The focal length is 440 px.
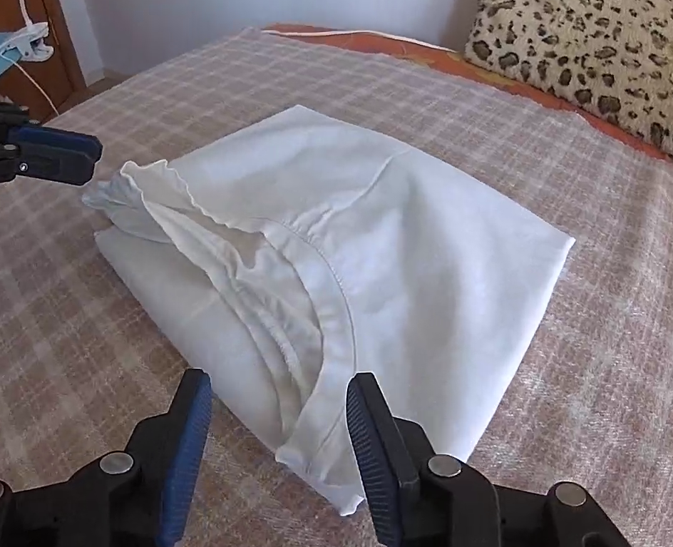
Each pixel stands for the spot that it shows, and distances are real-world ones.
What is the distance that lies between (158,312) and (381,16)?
63.5cm

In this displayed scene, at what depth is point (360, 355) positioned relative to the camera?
18.4 centimetres

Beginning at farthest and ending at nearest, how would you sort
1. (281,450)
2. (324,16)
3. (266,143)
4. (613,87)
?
(324,16) → (613,87) → (266,143) → (281,450)

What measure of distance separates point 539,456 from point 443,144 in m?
0.243

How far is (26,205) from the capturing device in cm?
30.7

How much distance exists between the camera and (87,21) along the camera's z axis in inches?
51.51

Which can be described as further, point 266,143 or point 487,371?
point 266,143

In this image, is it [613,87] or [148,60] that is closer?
[613,87]

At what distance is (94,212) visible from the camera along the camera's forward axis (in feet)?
0.960

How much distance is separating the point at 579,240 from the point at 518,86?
10.31 inches

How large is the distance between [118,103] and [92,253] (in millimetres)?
278

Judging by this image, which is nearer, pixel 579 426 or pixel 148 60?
pixel 579 426

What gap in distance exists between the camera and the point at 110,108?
0.436 metres

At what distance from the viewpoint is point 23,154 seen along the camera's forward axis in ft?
0.586

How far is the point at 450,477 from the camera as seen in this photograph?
0.250ft

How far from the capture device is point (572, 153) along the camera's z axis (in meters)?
0.327

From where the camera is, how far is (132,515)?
0.062 meters

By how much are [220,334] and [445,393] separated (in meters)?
0.104

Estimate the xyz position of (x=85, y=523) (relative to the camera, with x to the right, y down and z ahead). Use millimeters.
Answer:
(-39, 42, 55)

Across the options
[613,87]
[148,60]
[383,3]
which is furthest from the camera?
[148,60]

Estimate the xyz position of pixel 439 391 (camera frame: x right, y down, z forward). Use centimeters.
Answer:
(4.4, 4.9, 17.6)

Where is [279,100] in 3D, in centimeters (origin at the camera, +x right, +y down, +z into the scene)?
(-5.2, -16.8, 40.0)

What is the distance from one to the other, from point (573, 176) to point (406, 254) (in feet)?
0.610
